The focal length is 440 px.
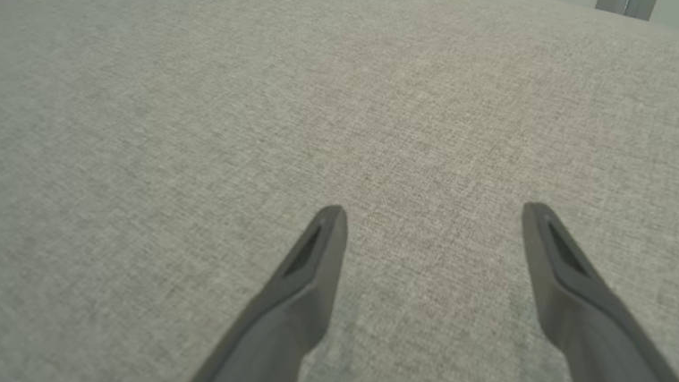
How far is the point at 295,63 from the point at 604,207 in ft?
0.486

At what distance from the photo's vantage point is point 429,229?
0.440 ft

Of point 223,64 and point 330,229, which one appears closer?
point 330,229

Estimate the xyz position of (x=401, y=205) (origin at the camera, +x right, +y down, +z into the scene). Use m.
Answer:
(0.020, 0.005, 0.142)

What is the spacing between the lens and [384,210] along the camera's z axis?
14.2 cm

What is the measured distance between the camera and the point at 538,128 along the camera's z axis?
162mm

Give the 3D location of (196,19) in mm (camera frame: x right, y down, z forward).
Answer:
(-78, -95, 257)

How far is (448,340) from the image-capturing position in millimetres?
110

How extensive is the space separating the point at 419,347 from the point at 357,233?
40mm

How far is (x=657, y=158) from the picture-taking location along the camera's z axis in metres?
0.144

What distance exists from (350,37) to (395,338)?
6.45 inches

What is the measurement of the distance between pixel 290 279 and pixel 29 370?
0.274ft

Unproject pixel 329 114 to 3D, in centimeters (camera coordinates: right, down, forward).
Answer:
(-0.4, -3.1, 18.1)

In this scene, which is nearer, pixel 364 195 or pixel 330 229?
pixel 330 229

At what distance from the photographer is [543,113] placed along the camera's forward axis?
0.552ft

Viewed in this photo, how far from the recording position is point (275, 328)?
0.258 feet

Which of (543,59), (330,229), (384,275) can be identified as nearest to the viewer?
(330,229)

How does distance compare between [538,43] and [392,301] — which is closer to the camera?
[392,301]

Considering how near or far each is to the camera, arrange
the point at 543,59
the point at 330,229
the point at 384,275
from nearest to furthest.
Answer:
the point at 330,229 < the point at 384,275 < the point at 543,59

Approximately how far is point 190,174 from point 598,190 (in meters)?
0.141

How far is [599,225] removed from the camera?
0.127m

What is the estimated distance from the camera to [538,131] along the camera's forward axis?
0.528 ft

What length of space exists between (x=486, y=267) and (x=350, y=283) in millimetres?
39
